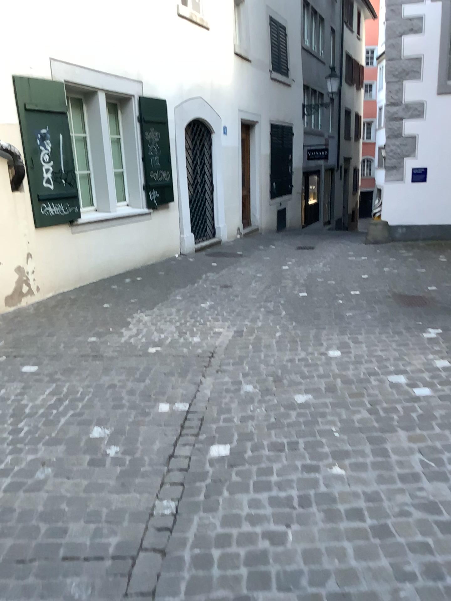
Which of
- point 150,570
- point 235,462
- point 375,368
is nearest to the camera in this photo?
point 150,570

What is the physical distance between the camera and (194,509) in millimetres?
2131

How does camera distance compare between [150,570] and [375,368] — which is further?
[375,368]

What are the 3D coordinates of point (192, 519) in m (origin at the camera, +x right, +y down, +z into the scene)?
(-0.13, 0.93, 2.07)

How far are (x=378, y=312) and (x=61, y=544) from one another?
3625 millimetres

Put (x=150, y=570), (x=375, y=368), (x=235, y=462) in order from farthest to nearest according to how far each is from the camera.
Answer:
(x=375, y=368) > (x=235, y=462) > (x=150, y=570)

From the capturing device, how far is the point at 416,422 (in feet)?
8.73

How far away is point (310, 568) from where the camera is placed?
1.73m

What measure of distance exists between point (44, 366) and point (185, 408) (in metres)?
1.35

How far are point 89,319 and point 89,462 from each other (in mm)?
2633

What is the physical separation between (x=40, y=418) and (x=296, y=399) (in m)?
1.56

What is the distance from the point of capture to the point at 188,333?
4.58 metres

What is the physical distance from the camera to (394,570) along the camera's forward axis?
1.69 metres

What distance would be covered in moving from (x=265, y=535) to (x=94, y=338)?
290cm

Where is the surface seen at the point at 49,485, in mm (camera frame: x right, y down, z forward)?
(-817, 897, 2328)

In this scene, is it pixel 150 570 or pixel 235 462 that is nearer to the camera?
pixel 150 570

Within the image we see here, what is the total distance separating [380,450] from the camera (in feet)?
7.95

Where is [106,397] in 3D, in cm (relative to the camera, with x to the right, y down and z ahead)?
(-78, 68, 329)

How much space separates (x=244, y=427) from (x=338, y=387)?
0.74 m

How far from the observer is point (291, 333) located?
4.37 metres

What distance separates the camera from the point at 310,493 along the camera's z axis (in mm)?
2158

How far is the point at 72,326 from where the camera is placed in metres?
4.78
